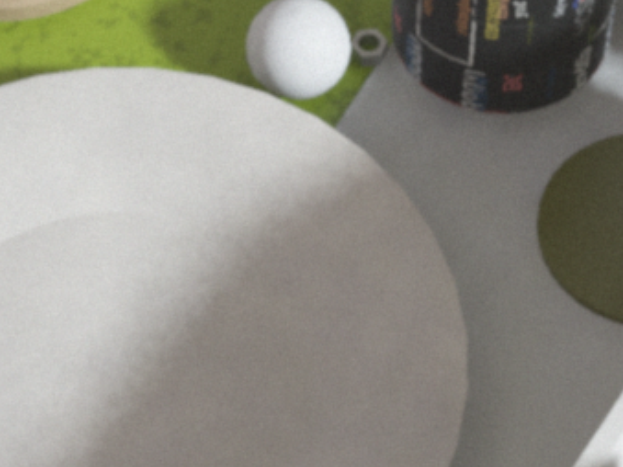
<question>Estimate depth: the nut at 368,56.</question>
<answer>From the lens, the nut at 368,56 is about 91.5 centimeters away.</answer>
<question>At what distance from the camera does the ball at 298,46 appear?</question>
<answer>In camera coordinates, the ball at 298,46 has a depth of 88.4 centimeters.</answer>
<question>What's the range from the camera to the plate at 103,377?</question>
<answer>The estimated depth of the plate at 103,377 from the camera is 84.0 centimeters.</answer>
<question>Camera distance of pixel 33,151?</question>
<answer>From the viewpoint of this photo, pixel 33,151 is 88.4 centimeters away.</answer>
